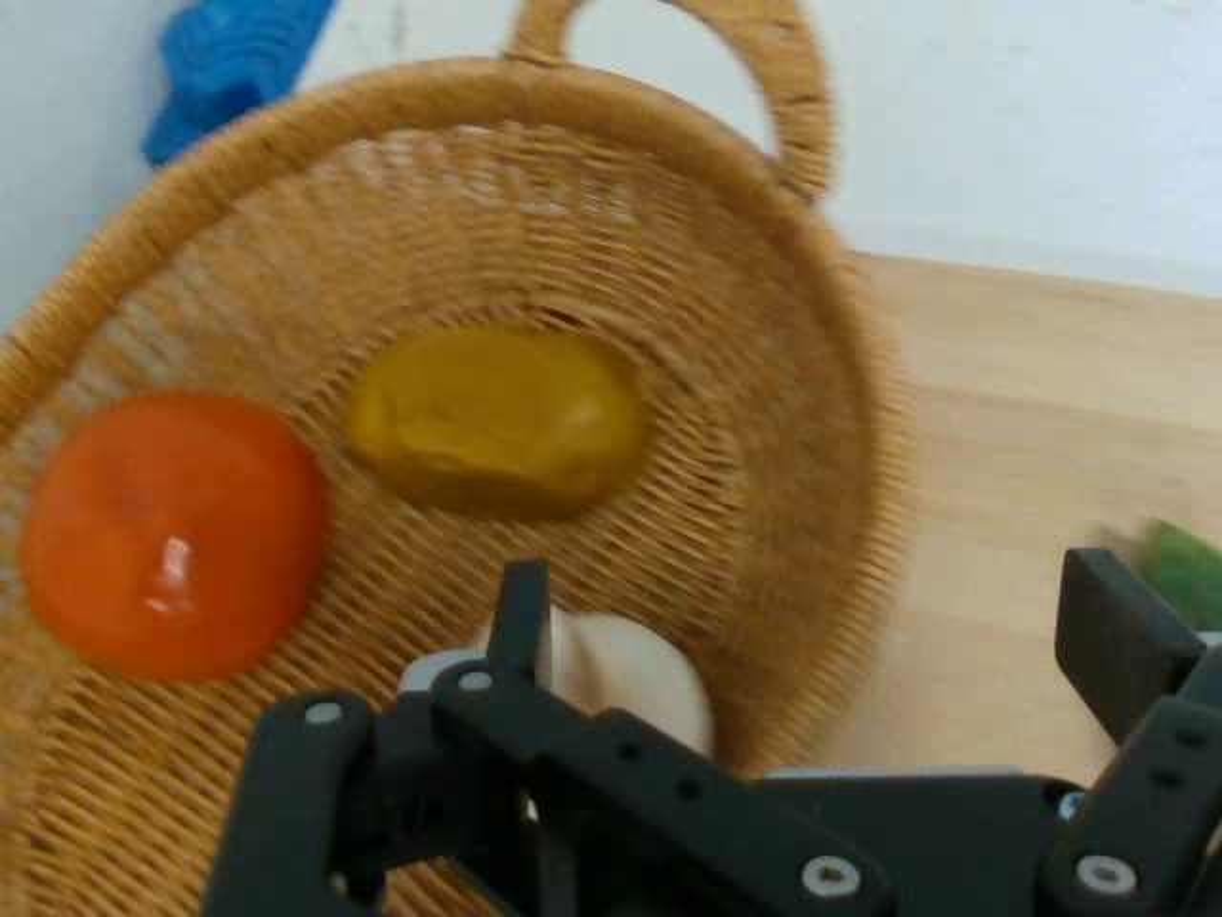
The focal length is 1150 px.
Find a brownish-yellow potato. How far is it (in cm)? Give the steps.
Location: (482, 421)
Edges: (350, 410), (647, 435)
Apparent size = √((647 - 350)² + (435 - 410)²) = 298 px
True size ≈ 8.5 cm
Distance from the camera = focal length · true size / apparent size = 1150 · 8.5 / 298 = 32.8 cm
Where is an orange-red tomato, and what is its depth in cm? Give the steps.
Location: (176, 533)
Edges: (173, 394), (173, 679)
Apparent size = 679 - 394 = 285 px
True size ≈ 8.2 cm
Distance from the camera = focal length · true size / apparent size = 1150 · 8.2 / 285 = 33.1 cm
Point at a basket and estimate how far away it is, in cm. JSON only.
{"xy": [527, 190], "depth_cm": 37.1}
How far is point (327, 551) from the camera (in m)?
0.36
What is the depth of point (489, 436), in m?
0.32
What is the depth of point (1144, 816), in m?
0.10
